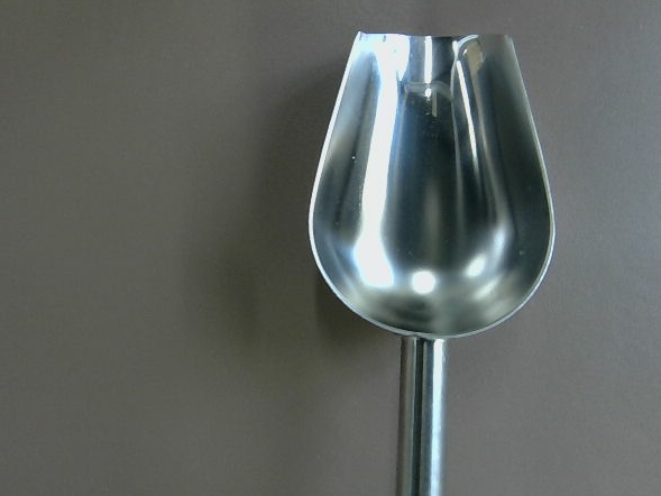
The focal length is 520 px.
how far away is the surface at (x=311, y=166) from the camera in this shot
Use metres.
0.250 m
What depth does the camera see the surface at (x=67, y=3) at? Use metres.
0.266 m
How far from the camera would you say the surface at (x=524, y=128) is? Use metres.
0.219 m
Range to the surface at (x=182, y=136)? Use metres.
0.256 m
